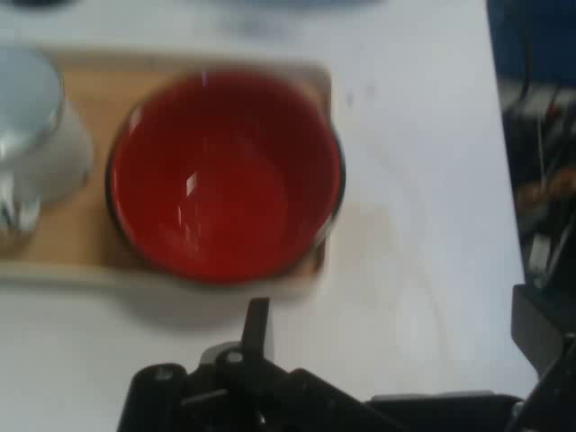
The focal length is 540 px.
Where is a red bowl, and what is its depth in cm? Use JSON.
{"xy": [225, 175], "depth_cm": 39.2}
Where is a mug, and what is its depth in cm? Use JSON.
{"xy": [31, 136], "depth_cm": 32.4}
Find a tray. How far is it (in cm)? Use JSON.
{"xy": [86, 238], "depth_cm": 38.9}
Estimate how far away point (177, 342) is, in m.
0.36
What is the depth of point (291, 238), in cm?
36.1
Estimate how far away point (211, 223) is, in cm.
37.7
